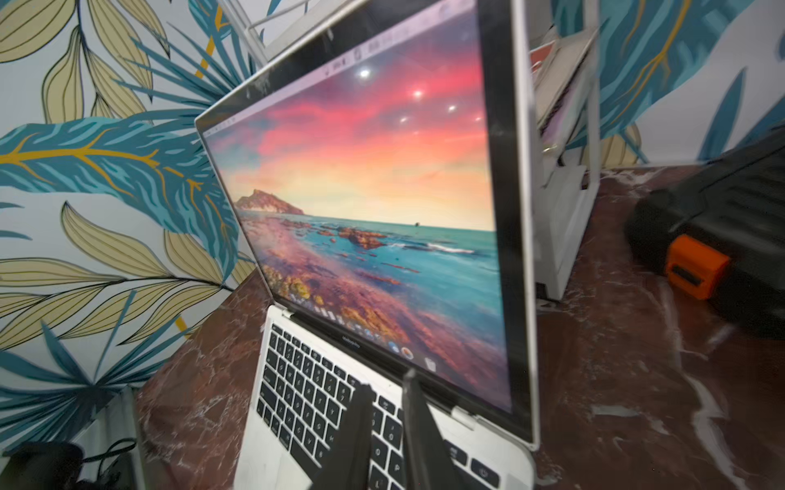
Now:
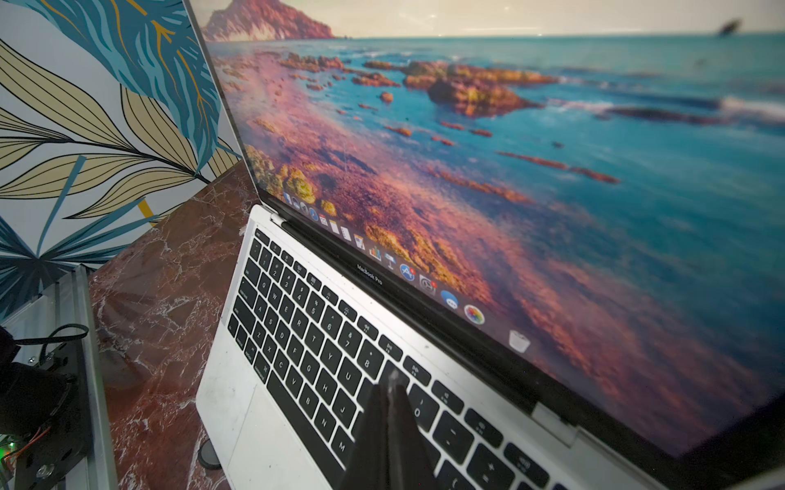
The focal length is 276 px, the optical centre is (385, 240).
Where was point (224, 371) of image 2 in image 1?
[256, 451]
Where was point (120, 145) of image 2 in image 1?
[162, 275]
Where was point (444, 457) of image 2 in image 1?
hidden
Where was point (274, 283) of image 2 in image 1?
[288, 364]
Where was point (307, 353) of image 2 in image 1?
[316, 414]
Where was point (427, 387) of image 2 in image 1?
[394, 415]
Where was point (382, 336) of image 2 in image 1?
[362, 385]
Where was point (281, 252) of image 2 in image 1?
[291, 339]
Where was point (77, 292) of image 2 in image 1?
[125, 411]
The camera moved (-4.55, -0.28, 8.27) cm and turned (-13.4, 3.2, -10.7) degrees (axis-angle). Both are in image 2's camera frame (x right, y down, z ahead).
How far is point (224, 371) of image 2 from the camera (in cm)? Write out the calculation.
In image 1: (256, 451)
Lens distortion: small, but non-square pixels can throw off triangulation
Estimated depth ≈ 26.9 cm
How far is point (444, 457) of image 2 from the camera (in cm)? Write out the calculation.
In image 1: hidden, so can't triangulate
Estimated depth ≈ 13.6 cm
